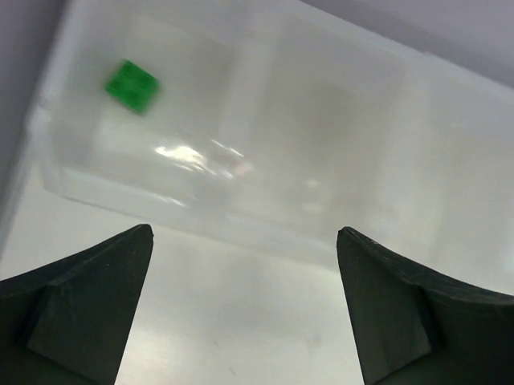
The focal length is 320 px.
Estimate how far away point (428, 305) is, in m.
0.070
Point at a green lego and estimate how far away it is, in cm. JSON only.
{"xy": [131, 86], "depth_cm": 25.7}
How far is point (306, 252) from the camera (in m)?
0.296
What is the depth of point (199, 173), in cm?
28.1
